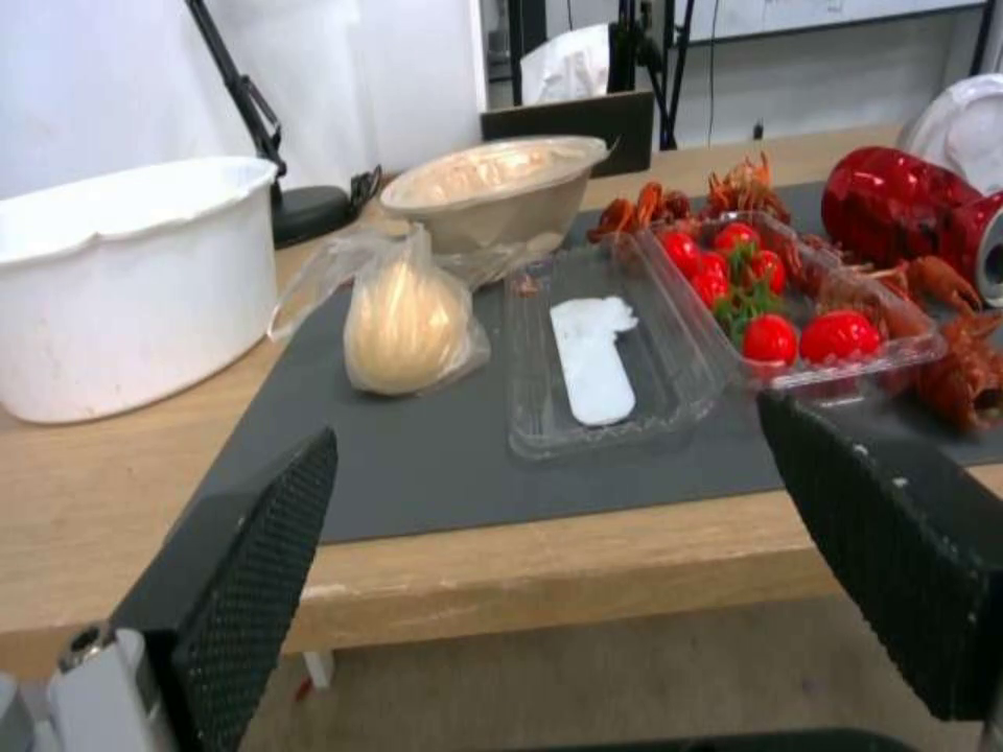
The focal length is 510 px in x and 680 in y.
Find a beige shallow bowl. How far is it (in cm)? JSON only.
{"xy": [523, 194], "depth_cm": 38.0}
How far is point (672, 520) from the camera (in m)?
0.215
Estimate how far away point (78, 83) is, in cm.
72.4
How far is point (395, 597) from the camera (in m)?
0.207
